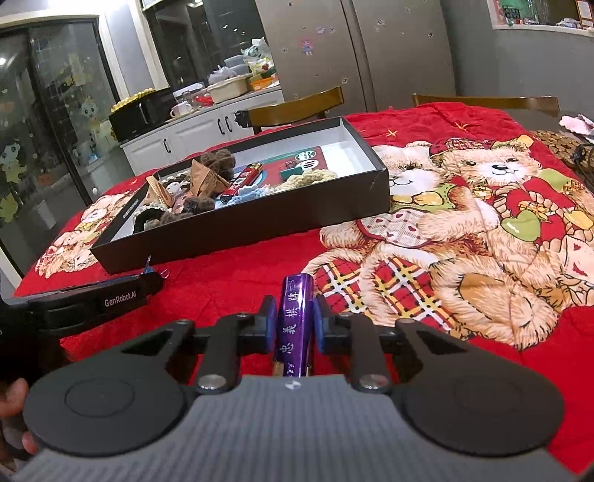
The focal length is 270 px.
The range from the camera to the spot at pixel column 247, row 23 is 1.7 m.
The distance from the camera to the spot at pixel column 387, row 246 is 0.2 m.
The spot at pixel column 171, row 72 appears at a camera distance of 1.9 m.
